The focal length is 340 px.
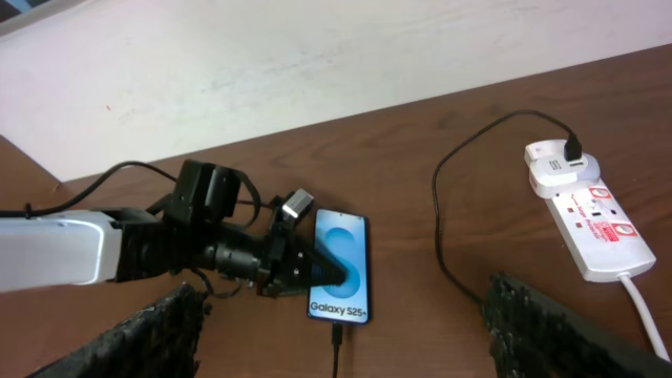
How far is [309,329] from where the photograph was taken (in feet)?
1.41

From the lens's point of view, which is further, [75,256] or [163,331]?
[75,256]

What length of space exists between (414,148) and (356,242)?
0.729ft

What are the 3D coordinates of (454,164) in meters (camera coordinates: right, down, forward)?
(0.191, -0.037, 0.536)

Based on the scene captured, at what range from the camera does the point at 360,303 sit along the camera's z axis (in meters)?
0.41

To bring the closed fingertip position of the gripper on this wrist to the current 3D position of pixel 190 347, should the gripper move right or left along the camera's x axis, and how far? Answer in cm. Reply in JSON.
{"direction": "left", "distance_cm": 3.6}

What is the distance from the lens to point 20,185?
87.9 centimetres

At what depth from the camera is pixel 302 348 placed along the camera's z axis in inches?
16.35

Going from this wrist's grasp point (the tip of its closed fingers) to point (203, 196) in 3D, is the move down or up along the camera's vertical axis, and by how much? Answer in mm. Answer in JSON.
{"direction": "up", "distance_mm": 25}

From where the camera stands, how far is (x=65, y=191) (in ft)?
3.02

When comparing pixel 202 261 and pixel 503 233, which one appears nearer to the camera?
pixel 202 261

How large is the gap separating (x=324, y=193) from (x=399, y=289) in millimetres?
220

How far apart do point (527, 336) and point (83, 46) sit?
0.84 meters

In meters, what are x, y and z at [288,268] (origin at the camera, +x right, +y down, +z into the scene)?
(-0.051, 0.092, 0.390)

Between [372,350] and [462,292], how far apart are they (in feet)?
0.41

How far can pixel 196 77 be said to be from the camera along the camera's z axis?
679 mm

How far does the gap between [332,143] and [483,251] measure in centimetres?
35.7

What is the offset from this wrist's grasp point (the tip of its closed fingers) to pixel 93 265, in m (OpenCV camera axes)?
(-0.198, 0.030, 0.185)

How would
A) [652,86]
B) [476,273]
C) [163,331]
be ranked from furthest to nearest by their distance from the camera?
[652,86] > [476,273] > [163,331]

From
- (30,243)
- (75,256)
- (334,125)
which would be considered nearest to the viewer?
(30,243)

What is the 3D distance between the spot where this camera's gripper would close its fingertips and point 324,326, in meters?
0.36

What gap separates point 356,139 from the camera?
65.8cm

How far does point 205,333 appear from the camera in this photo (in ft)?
1.56

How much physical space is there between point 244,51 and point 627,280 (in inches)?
25.47

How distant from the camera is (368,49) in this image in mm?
606

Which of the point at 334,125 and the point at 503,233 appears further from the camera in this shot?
the point at 334,125

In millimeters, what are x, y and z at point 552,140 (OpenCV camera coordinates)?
(311, -67, 478)
